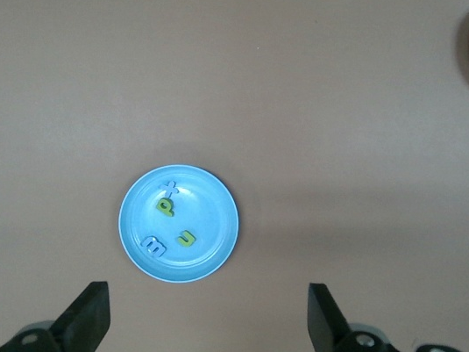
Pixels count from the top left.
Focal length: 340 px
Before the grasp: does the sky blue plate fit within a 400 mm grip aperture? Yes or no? Yes
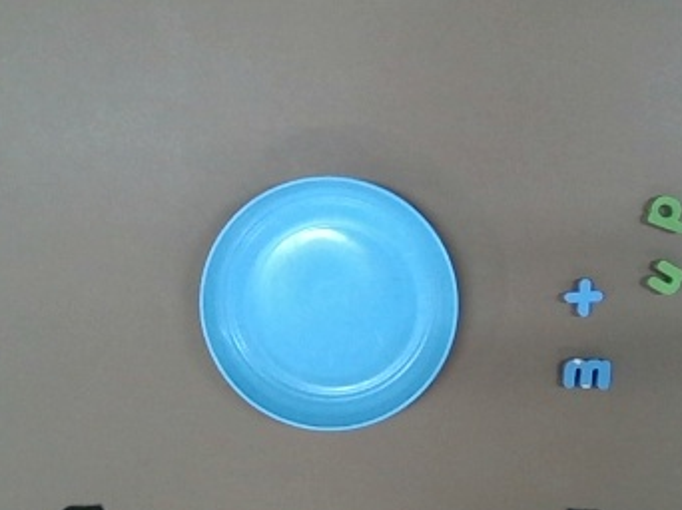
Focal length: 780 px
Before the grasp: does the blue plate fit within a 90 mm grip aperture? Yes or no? No
